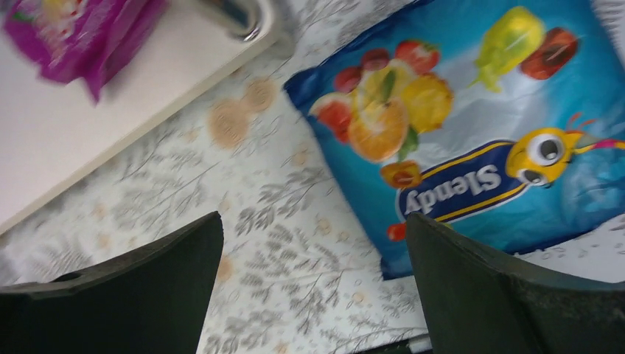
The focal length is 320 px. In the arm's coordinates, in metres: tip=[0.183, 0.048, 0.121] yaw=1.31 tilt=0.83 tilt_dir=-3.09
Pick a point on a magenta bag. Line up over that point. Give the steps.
Magenta bag: pixel (81, 37)
Going straight down, the gripper lands at: (355, 192)
Gap right in the image ≈ -0.150 m
Gap up in the image ≈ 0.102 m
Image right, in the arm's axes = (cos(yaw), sin(yaw)) = (cos(1.31), sin(1.31)) = (0.258, 0.966)
Image up, in the arm's axes = (-sin(yaw), cos(yaw)) = (-0.966, 0.258)
Move = gap right * image right + gap up * image up = -0.150 * (0.258, 0.966) + 0.102 * (-0.966, 0.258) = (-0.137, -0.119) m
Target = tip + move = (0.183, 0.048) + (-0.137, -0.119) = (0.046, -0.071) m
Distance to move = sqrt((-0.137)^2 + (-0.119)^2) = 0.181 m
Lined up to begin with (within 0.02 m)? 0.181 >= 0.02, so no
